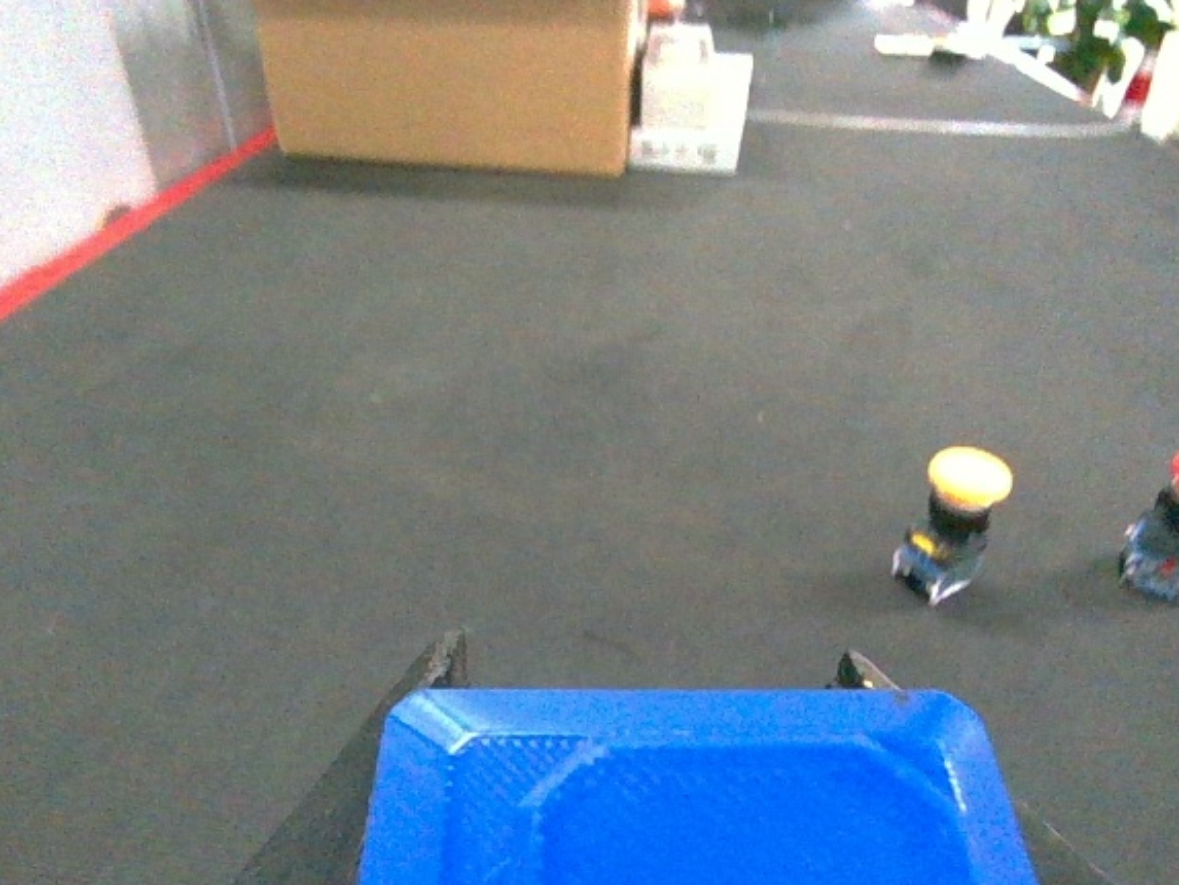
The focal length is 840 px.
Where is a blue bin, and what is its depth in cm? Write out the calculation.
Position in the image: (560, 828)
Endpoints: (369, 830), (1017, 830)
Apparent size = 1017 - 369 = 648 px
Physical size ≈ 4.9 cm
Distance from the camera = focal length * physical size / apparent size = 840 * 4.9 / 648 = 6.4 cm
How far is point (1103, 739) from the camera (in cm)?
38.7
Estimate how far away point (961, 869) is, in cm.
5.9
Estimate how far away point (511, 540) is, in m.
0.498
